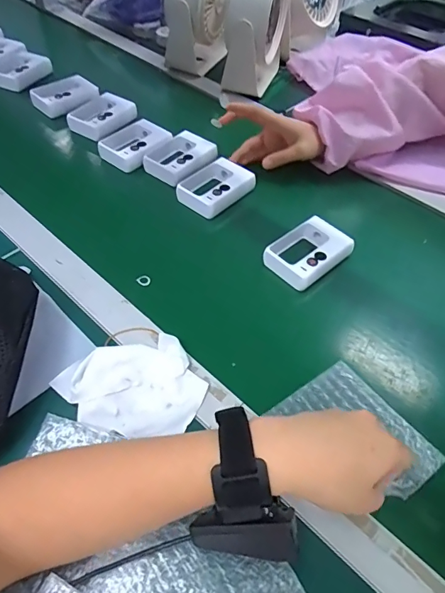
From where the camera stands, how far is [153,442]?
0.965 ft

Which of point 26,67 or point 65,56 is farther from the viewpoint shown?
point 65,56

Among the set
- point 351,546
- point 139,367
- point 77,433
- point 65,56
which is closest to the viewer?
point 351,546

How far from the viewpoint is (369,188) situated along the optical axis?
610 mm

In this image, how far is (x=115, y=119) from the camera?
0.658 metres

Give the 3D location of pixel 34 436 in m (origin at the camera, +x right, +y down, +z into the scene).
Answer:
(-0.158, 0.118, 0.358)

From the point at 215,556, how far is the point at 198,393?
132mm

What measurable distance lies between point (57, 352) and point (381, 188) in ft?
1.581

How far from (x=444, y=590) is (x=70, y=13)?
114.6cm

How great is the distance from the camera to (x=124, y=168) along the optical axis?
1.964 feet

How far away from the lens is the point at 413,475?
14.27 inches

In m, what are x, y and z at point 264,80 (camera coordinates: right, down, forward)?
(0.077, -0.391, 0.769)

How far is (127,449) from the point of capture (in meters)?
0.292

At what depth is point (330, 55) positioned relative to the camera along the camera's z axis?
746mm

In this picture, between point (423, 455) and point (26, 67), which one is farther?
point (26, 67)

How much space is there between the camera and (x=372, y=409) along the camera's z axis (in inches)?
15.45

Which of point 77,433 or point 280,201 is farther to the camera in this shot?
point 280,201

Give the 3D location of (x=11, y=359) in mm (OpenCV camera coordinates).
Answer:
(-180, 53, 363)

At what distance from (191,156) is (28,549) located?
1.623 feet

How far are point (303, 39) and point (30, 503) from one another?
3.035 feet

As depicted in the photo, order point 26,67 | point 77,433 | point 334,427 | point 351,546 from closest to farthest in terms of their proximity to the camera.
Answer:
point 334,427 → point 351,546 → point 77,433 → point 26,67

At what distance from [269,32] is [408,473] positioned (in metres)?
0.711

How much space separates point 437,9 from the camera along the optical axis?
3.076 feet
